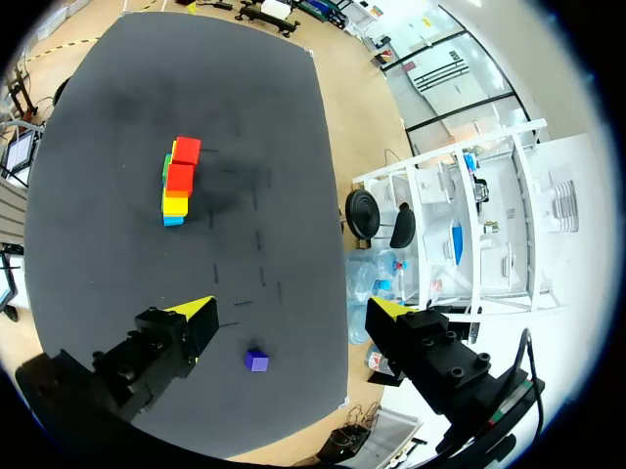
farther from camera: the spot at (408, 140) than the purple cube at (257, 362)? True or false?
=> true
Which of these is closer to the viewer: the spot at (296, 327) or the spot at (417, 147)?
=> the spot at (296, 327)
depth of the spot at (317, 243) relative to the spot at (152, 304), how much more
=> 20.2 cm
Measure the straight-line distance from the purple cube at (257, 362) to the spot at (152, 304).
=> 19.7 cm
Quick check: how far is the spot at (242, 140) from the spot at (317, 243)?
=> 26.4 cm
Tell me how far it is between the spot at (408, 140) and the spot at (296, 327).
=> 342.5 cm
